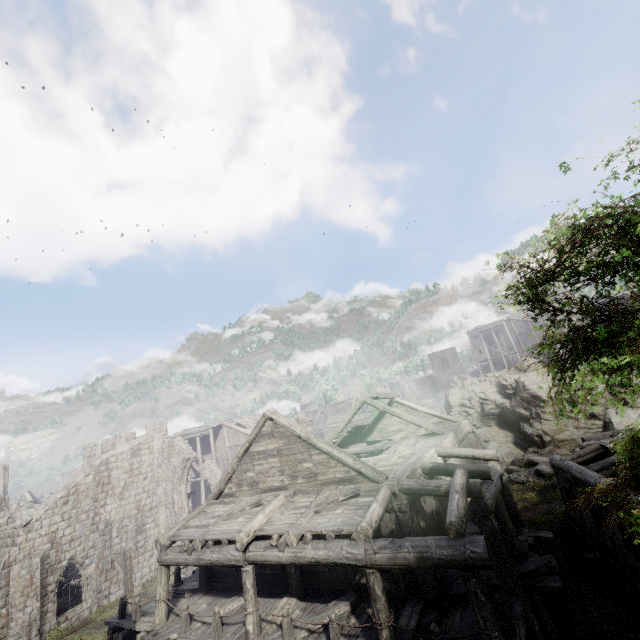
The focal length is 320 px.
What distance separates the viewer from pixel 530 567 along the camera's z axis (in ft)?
29.4

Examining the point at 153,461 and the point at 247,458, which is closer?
the point at 247,458

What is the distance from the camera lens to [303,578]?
11.0 m

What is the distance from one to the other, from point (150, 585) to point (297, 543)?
22.5 m

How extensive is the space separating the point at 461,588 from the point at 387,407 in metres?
11.1

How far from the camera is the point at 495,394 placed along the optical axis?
29.4 m

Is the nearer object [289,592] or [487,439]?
[289,592]

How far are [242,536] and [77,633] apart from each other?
19.4 meters

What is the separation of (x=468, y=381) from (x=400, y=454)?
21.7 metres

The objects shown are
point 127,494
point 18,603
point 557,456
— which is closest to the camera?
point 557,456

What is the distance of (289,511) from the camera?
10.7 meters

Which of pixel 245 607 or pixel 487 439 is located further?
pixel 487 439

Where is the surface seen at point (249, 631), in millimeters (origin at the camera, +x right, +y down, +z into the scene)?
(-2010, 8883, 9125)

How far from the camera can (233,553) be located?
32.9 ft

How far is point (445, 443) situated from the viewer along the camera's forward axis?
620 inches

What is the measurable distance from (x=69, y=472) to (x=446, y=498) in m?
69.3

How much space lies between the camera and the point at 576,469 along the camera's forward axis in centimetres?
1271

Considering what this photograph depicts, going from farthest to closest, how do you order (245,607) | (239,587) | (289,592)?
(239,587) → (289,592) → (245,607)

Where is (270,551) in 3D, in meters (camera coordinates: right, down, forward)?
(-1.47, 6.88, 9.52)

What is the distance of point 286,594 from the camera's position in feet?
35.6

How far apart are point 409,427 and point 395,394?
2551mm

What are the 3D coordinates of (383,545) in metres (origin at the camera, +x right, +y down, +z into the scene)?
(1.58, 5.59, 7.94)

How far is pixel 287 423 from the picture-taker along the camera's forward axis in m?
12.6
